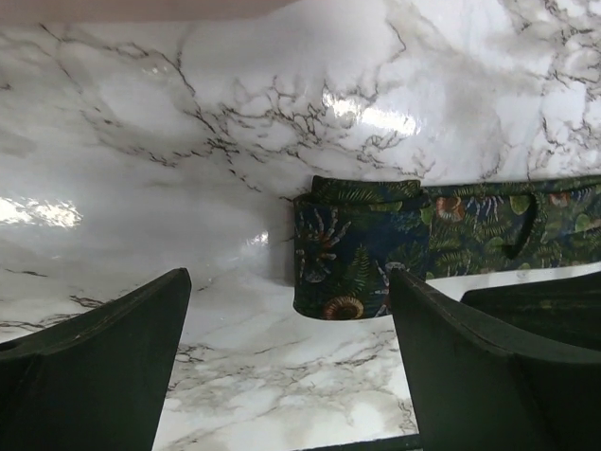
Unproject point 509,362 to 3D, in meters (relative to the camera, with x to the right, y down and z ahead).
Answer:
(0.036, 0.024, 0.063)

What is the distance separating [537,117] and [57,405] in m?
0.28

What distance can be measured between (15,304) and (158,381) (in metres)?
0.08

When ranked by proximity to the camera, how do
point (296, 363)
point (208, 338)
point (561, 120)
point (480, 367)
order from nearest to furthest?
point (480, 367)
point (208, 338)
point (296, 363)
point (561, 120)

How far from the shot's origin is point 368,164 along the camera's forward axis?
19.8 centimetres

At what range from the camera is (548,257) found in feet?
0.87

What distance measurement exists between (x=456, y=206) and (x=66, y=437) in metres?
0.21

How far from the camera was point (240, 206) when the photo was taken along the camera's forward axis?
178 mm

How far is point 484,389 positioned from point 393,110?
15.4cm

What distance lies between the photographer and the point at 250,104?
0.546 feet

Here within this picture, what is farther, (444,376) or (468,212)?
(468,212)

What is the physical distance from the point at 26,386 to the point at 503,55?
0.25m

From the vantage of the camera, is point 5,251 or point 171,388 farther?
point 171,388

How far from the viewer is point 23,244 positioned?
14.9 centimetres

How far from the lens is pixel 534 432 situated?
0.06 m

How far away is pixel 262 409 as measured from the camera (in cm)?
22.0

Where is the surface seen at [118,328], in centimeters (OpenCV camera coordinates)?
(-4.6, 2.6, 9.3)

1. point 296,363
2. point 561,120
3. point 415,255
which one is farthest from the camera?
point 561,120

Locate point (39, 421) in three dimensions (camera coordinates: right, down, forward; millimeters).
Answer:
(-47, 35, 66)

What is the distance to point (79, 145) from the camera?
0.15m

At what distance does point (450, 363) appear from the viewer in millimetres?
88

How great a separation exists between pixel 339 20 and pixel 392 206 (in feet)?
0.29

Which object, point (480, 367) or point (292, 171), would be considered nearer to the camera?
point (480, 367)
